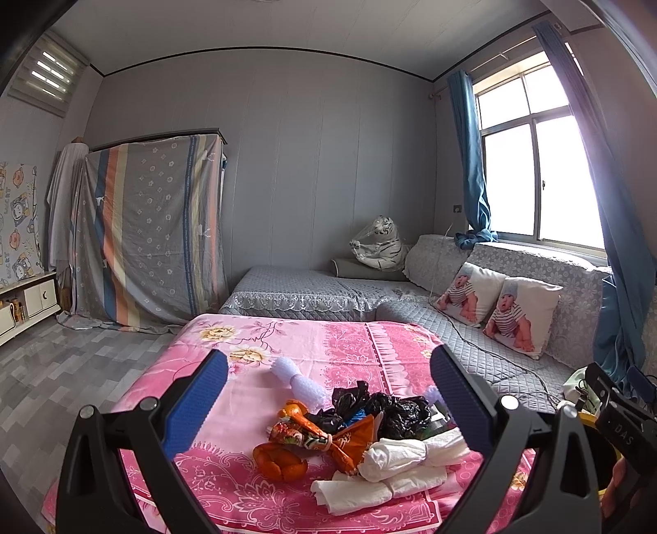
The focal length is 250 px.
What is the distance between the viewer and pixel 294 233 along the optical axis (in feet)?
8.08

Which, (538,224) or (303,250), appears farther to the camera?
(303,250)

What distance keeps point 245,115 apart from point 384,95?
159.6 cm

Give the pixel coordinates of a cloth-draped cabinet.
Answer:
[152,230]

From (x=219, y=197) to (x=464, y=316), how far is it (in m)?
2.05

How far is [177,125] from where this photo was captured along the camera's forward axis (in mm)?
1944

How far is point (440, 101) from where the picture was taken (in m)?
2.33

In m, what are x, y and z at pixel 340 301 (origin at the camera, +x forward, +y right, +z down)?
(1.616, 0.073, 0.140)

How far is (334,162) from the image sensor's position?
2389 mm

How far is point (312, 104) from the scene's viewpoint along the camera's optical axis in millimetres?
2206

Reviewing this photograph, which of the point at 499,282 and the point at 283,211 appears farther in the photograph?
the point at 283,211

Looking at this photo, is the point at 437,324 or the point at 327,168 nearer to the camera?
the point at 437,324

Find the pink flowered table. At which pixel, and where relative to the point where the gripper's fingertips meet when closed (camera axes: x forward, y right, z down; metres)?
(328, 345), offset (0.522, 0.000, 0.139)

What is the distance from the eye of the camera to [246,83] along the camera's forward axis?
2.01 m

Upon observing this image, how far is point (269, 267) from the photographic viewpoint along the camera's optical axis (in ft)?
7.96

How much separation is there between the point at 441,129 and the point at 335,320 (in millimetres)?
2563

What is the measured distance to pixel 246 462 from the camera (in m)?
0.26

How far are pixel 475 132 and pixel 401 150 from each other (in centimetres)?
92.5

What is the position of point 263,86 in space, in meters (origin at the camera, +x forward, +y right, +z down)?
(2.056, -0.700, -2.059)
